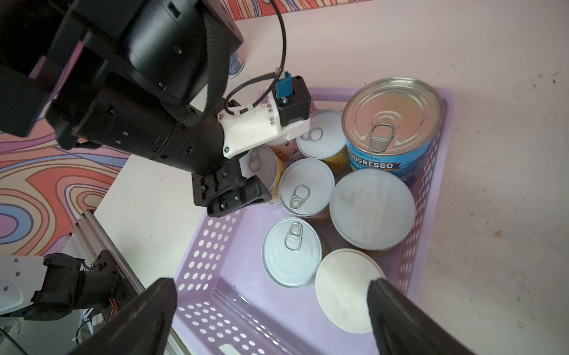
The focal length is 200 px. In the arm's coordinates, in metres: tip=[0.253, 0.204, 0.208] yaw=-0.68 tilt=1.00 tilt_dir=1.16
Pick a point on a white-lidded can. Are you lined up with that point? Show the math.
White-lidded can: pixel (348, 289)
Where the gripper would land if lowered vertically: (325, 290)
Gap right in the picture ≈ 0.022 m
Gap up in the picture ≈ 0.001 m
Picture right, in the arm's axes = (cos(yaw), sin(yaw)) = (cos(-0.68), sin(-0.68)) = (0.778, -0.629)
Picture up, in the arm's axes = (-sin(yaw), cos(yaw)) = (0.629, 0.778)
Move = gap right * picture right + gap up * picture up = 0.022 * (0.778, -0.629) + 0.001 * (0.629, 0.778) = (0.018, -0.013) m
Target = tip + move = (0.253, 0.204) + (0.018, -0.013) = (0.271, 0.191) m
Distance to move = sqrt(0.018^2 + (-0.013)^2) = 0.022 m
Lined up (within 0.02 m)? 0.022 >= 0.02, so no
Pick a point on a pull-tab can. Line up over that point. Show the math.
Pull-tab can: pixel (291, 251)
Where the gripper would land if lowered vertically: (325, 290)
Gap right in the picture ≈ -0.040 m
Gap up in the picture ≈ 0.038 m
Picture right, in the arm's axes = (cos(yaw), sin(yaw)) = (cos(-0.68), sin(-0.68)) = (0.778, -0.629)
Picture up, in the arm's axes = (-sin(yaw), cos(yaw)) = (0.629, 0.778)
Move = gap right * picture right + gap up * picture up = -0.040 * (0.778, -0.629) + 0.038 * (0.629, 0.778) = (-0.007, 0.055) m
Target = tip + move = (0.253, 0.204) + (-0.007, 0.055) = (0.246, 0.259) m
Distance to move = sqrt((-0.007)^2 + 0.055^2) = 0.055 m
Already lined up (within 0.02 m)? 0.055 >= 0.02, so no
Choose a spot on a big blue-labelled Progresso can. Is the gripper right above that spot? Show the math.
Big blue-labelled Progresso can: pixel (391, 122)
Where the gripper would land if lowered vertically: (325, 290)
Gap right in the picture ≈ 0.088 m
Gap up in the picture ≈ 0.137 m
Picture right, in the arm's axes = (cos(yaw), sin(yaw)) = (cos(-0.68), sin(-0.68)) = (0.778, -0.629)
Picture up, in the arm's axes = (-sin(yaw), cos(yaw)) = (0.629, 0.778)
Move = gap right * picture right + gap up * picture up = 0.088 * (0.778, -0.629) + 0.137 * (0.629, 0.778) = (0.155, 0.051) m
Target = tip + move = (0.253, 0.204) + (0.155, 0.051) = (0.408, 0.255) m
Distance to move = sqrt(0.155^2 + 0.051^2) = 0.163 m
Lined up (within 0.02 m)? 0.163 >= 0.02, so no
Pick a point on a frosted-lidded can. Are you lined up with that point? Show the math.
Frosted-lidded can: pixel (372, 209)
Where the gripper would land if lowered vertically: (325, 290)
Gap right in the picture ≈ 0.057 m
Gap up in the picture ≈ 0.067 m
Picture right, in the arm's axes = (cos(yaw), sin(yaw)) = (cos(-0.68), sin(-0.68)) = (0.778, -0.629)
Picture up, in the arm's axes = (-sin(yaw), cos(yaw)) = (0.629, 0.778)
Move = gap right * picture right + gap up * picture up = 0.057 * (0.778, -0.629) + 0.067 * (0.629, 0.778) = (0.086, 0.016) m
Target = tip + move = (0.253, 0.204) + (0.086, 0.016) = (0.339, 0.220) m
Distance to move = sqrt(0.086^2 + 0.016^2) = 0.087 m
Lined up (within 0.02 m)? 0.087 >= 0.02, so no
